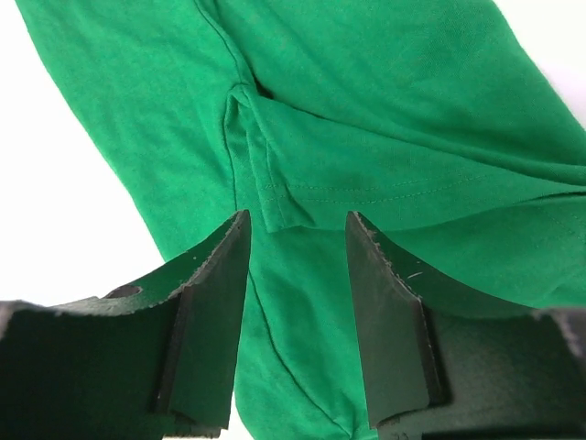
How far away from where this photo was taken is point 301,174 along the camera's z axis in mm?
171

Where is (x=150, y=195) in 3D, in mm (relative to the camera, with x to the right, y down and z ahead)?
(-84, -12, 197)

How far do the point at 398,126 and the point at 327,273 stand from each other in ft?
0.27

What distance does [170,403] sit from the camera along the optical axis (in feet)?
0.22

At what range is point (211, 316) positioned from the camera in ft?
0.29

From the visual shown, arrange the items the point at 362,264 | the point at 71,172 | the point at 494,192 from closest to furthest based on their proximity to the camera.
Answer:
the point at 362,264 < the point at 494,192 < the point at 71,172

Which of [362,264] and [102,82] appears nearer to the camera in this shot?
[362,264]

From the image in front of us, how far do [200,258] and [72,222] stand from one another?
0.20 metres

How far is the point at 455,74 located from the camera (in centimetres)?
16.2

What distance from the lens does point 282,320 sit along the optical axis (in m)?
0.18

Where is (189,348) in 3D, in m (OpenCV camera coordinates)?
(-0.023, 0.028, 0.074)

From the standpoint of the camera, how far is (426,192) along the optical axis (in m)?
0.16

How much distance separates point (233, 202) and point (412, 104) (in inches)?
3.99

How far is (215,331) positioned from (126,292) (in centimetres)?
2.8

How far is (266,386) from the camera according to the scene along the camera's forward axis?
18.9 cm

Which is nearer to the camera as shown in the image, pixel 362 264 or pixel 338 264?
pixel 362 264

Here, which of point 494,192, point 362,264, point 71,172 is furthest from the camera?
point 71,172

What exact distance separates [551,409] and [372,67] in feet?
0.54

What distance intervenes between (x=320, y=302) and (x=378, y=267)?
94 millimetres

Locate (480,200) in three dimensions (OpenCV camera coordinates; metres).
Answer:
(0.083, -0.008, 0.159)

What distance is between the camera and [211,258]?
0.09 meters

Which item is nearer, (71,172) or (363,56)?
(363,56)

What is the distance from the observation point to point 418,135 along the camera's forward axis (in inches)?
6.56
